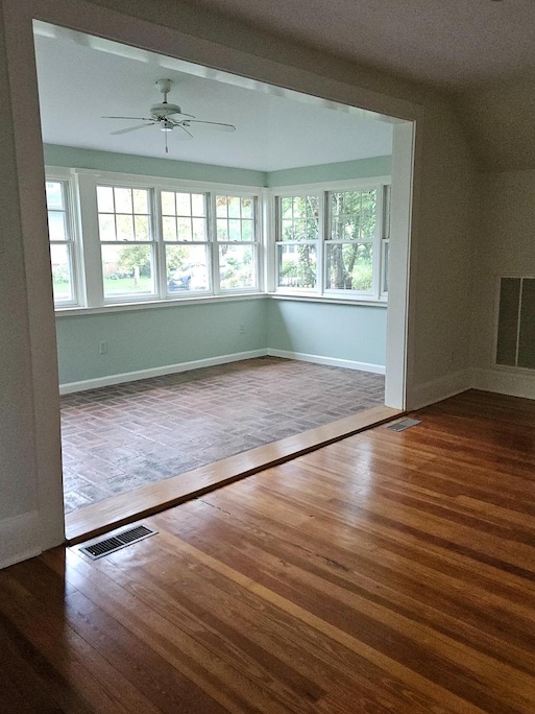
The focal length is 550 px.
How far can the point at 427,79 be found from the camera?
3.88 meters

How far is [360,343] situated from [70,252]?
11.0 feet

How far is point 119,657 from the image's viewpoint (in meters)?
1.82

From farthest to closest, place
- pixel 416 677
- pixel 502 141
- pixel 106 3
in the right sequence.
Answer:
pixel 502 141 → pixel 106 3 → pixel 416 677

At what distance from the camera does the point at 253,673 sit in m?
1.76

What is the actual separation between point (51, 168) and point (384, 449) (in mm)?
4035

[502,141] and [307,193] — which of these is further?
[307,193]

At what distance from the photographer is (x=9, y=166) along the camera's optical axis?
2.16m

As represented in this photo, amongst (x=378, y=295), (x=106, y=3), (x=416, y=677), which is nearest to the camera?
(x=416, y=677)

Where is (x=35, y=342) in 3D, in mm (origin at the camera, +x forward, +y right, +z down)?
(2326, -987, -61)

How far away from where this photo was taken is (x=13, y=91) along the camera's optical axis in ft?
6.96

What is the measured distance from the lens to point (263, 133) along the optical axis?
16.3ft

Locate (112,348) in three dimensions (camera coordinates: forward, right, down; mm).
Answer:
(5848, -1659, -98)

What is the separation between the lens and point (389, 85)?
378 cm

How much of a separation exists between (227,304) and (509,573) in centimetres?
505

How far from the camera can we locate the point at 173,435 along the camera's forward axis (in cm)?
413

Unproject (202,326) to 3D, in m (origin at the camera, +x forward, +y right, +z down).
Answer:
(6.65, -0.78, -0.38)

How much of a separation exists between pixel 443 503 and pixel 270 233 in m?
5.04

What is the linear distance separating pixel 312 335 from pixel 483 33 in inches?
168

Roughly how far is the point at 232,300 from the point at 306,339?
107 centimetres

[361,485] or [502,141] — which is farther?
[502,141]

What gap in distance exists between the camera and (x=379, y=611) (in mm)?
2071

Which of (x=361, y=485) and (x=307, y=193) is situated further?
(x=307, y=193)
